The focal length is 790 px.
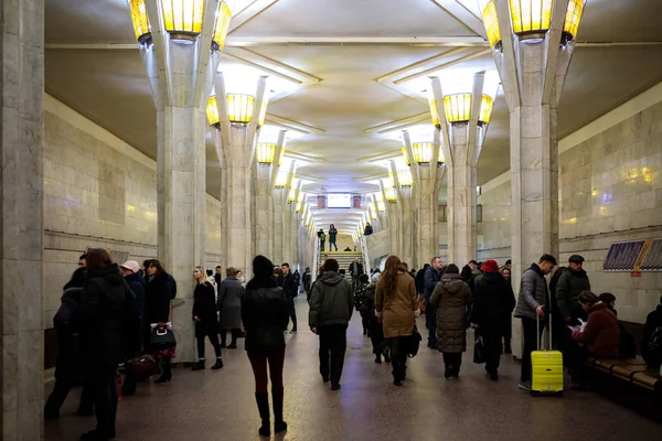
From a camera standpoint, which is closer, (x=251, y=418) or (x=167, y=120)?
(x=251, y=418)

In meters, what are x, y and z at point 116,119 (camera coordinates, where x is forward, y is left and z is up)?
(21.62, 5.84, 2.75)

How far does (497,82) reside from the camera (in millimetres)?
21312

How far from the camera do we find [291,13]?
15.7m

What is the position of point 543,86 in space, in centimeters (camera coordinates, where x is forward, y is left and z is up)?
(1277, -341, 215)

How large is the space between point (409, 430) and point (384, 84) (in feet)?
50.5

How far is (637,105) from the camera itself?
19.2 meters

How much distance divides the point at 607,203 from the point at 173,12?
44.3ft

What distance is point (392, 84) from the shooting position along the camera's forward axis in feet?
70.4

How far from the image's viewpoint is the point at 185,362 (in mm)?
12133

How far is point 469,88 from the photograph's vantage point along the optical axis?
70.7 feet

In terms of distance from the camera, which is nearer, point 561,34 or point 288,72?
point 561,34

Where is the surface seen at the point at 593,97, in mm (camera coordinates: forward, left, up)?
(20078, -6623, 3109)

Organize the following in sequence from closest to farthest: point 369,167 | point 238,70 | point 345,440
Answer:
point 345,440 < point 238,70 < point 369,167

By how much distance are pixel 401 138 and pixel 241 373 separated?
68.5 ft

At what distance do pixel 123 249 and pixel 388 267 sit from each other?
15575mm

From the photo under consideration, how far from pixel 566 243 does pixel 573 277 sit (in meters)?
15.7

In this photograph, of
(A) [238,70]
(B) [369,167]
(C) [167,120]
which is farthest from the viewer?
(B) [369,167]

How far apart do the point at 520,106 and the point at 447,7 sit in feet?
11.1

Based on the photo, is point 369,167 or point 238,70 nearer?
point 238,70

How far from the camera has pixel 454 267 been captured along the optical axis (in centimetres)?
1091

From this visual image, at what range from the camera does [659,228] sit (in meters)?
17.2

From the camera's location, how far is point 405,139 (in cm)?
3014
